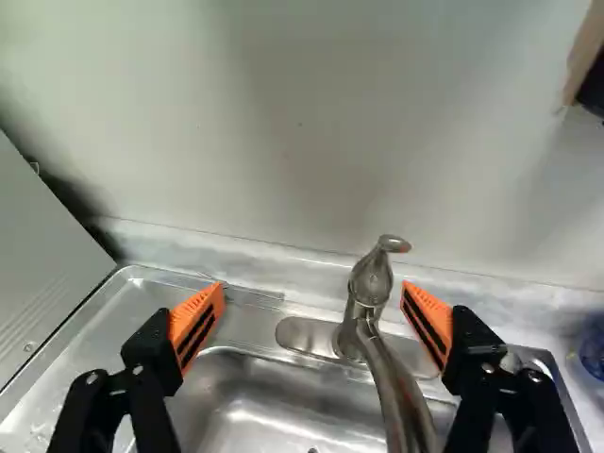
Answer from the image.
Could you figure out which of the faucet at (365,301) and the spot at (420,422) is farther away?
the faucet at (365,301)

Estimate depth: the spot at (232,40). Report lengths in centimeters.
21 centimeters

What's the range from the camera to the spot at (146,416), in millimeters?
85 millimeters

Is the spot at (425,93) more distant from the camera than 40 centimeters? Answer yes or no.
no

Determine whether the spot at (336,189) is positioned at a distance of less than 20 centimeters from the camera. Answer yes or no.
no

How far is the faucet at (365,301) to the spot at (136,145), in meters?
0.38 meters

